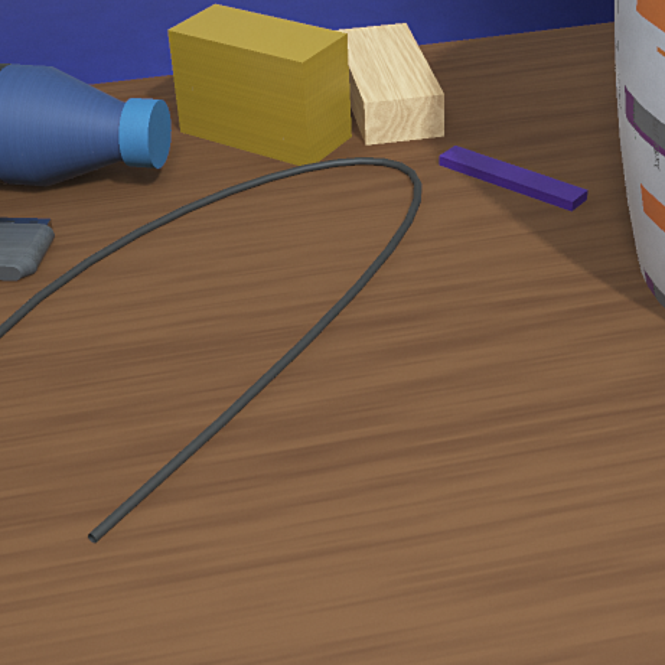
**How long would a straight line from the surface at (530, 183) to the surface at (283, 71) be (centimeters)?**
11.9 cm

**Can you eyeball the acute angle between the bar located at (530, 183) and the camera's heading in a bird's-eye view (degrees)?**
48°

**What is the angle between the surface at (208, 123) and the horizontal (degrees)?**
90°

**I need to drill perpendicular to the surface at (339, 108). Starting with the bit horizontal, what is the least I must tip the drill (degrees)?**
0°

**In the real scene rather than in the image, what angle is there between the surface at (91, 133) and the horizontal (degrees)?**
69°

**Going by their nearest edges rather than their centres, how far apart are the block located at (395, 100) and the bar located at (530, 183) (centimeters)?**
1.9 cm

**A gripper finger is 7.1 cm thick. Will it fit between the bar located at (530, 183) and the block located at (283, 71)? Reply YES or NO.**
NO

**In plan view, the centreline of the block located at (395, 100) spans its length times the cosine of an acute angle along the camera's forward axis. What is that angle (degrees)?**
7°

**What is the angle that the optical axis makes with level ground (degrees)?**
36°

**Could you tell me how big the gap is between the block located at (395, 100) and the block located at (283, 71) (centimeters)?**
0.5 cm

